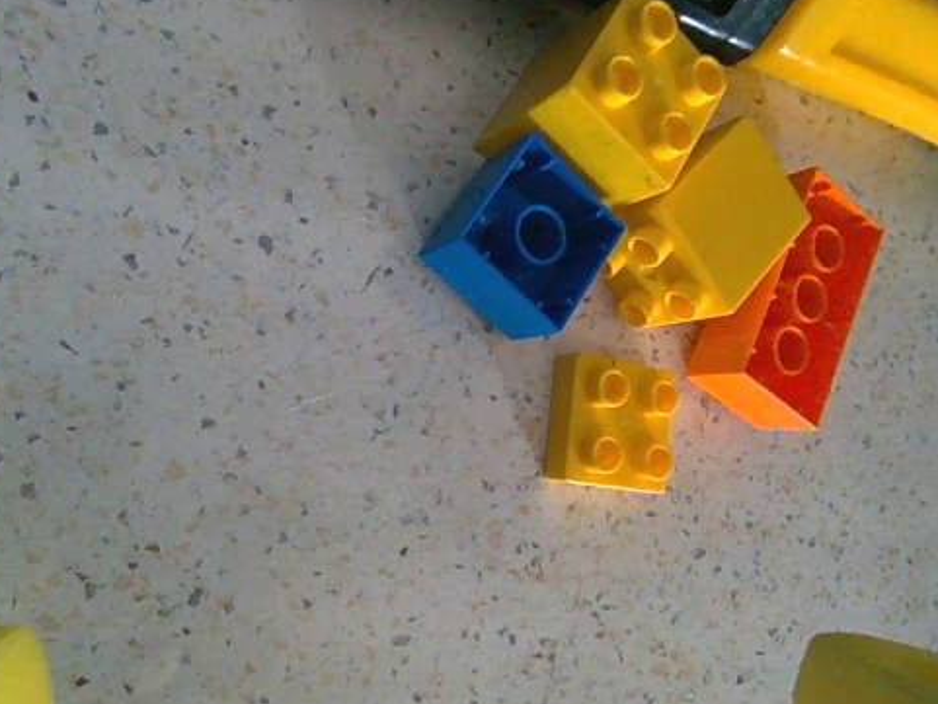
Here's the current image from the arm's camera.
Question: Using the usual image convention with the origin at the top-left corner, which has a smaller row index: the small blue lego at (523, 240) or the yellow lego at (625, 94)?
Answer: The yellow lego

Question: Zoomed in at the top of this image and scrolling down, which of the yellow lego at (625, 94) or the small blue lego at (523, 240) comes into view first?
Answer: The yellow lego

